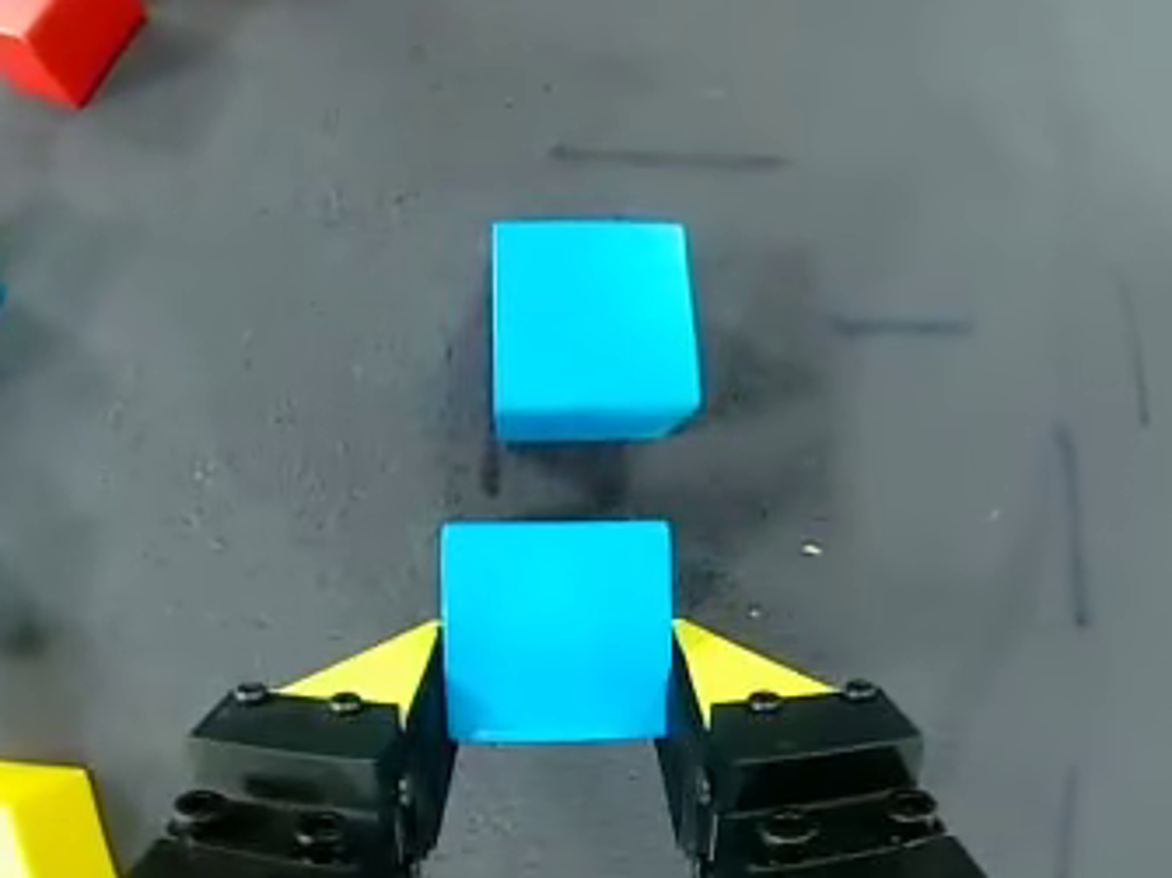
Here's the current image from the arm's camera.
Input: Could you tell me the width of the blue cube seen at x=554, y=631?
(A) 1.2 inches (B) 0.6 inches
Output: (A) 1.2 inches
